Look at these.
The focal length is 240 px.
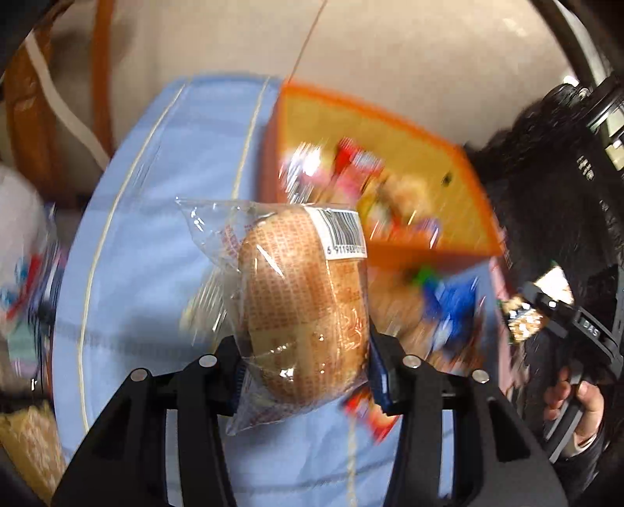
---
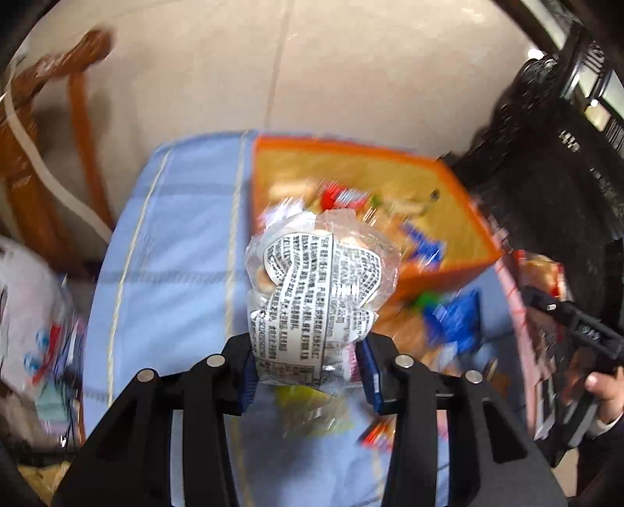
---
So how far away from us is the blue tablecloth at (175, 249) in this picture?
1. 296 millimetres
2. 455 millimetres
1. 296 millimetres

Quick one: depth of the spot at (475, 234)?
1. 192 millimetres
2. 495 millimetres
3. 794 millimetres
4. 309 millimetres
4. 309 millimetres

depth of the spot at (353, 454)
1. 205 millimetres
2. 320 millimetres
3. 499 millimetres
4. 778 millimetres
1. 205 millimetres

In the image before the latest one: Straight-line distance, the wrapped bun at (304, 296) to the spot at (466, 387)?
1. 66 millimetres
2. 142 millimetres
1. 66 millimetres

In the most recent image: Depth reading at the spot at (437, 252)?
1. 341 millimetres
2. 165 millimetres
1. 341 millimetres

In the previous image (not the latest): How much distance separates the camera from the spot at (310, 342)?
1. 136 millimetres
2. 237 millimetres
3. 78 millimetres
3. 78 millimetres

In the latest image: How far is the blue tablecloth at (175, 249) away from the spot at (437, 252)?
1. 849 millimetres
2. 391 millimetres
2. 391 millimetres

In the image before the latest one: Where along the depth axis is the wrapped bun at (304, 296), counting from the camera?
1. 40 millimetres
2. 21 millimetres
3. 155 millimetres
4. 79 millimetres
4. 79 millimetres

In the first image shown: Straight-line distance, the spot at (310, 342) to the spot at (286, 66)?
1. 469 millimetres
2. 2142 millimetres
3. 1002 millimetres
1. 469 millimetres

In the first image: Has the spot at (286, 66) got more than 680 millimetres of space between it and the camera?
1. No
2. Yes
1. No

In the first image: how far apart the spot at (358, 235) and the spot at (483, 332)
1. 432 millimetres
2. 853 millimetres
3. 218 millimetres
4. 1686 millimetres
1. 432 millimetres

